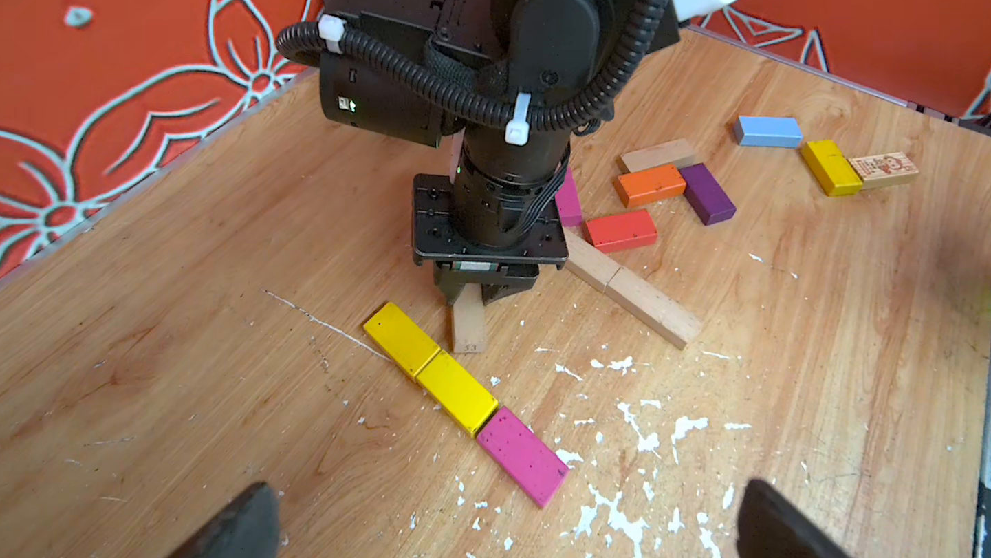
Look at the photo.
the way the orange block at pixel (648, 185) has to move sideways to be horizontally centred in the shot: left.
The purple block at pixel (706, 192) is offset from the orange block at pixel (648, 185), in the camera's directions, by 5.4cm right, 0.7cm down and 0.5cm back.
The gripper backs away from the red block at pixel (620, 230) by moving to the left.
